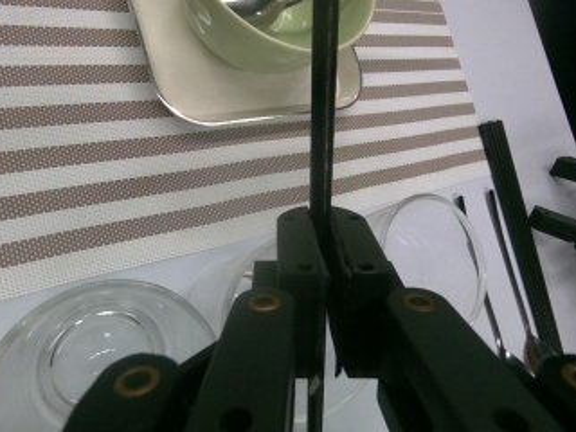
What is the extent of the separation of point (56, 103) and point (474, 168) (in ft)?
1.085

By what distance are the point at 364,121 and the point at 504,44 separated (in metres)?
0.236

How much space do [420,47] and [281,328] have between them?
1.169 feet

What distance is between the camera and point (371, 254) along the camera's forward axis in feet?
0.279

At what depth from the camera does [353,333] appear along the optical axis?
0.080 m

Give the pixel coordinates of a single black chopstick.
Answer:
[324,108]

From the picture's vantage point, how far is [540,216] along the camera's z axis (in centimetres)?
35.6

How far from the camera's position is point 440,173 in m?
0.335

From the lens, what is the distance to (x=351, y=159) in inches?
11.51

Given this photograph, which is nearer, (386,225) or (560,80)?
(386,225)

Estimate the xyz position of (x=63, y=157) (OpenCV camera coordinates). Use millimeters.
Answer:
(-118, -31, 202)

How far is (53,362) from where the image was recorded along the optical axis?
0.593 ft

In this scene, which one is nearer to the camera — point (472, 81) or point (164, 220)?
point (164, 220)

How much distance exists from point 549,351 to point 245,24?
14.52 inches

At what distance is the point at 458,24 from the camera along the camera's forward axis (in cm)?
38.8

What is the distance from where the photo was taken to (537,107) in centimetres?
42.7

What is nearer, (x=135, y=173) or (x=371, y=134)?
(x=135, y=173)

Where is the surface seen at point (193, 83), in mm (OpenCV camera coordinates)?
(-59, -82, 240)
